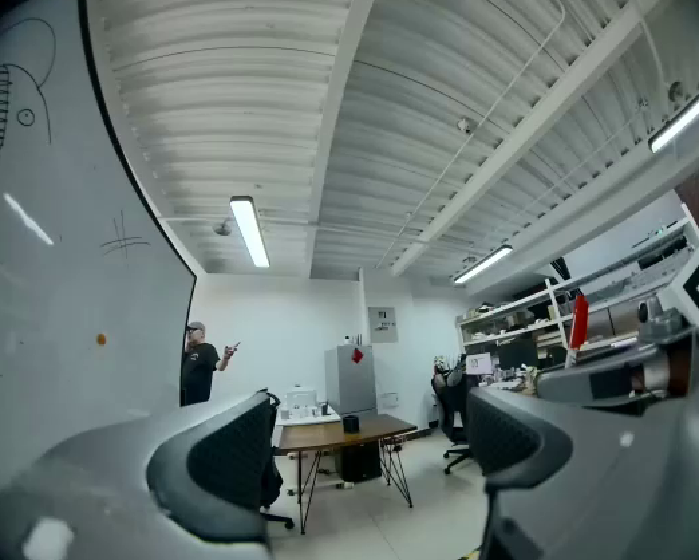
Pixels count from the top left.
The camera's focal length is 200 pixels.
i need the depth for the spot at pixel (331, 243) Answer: 272.5 centimetres
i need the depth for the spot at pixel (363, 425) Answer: 139.7 centimetres
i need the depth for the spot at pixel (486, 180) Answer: 146.1 centimetres
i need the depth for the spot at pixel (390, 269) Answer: 340.2 centimetres
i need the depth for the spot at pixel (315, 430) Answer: 132.7 centimetres
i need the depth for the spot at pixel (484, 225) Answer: 233.4 centimetres
